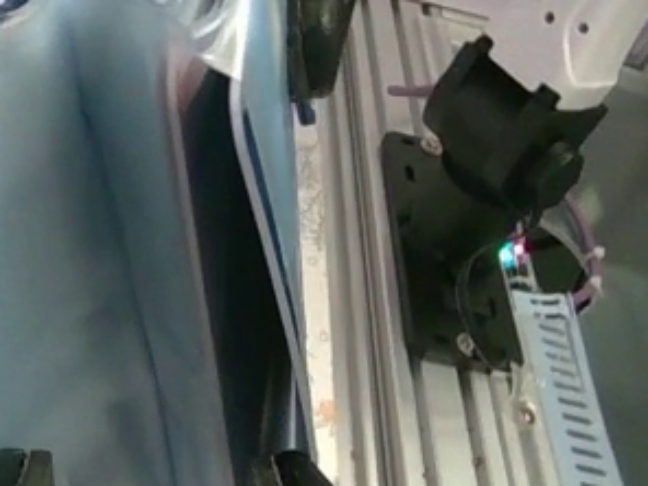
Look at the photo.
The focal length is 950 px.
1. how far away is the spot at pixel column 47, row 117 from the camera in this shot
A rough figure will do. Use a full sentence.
The spot at pixel column 47, row 117 lies at roughly 8 centimetres from the camera.
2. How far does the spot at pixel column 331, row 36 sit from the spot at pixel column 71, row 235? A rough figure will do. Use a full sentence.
The 3D distance between the spot at pixel column 71, row 235 and the spot at pixel column 331, row 36 comes to 5 centimetres.
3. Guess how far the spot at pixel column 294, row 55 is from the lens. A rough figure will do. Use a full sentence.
The z-distance from the camera to the spot at pixel column 294, row 55 is 12 centimetres.
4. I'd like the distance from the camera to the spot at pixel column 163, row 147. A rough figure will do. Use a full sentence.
From the look of it, the spot at pixel column 163, row 147 is 8 centimetres from the camera.
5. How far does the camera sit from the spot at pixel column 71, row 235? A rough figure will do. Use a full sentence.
The depth of the spot at pixel column 71, row 235 is 9 centimetres.
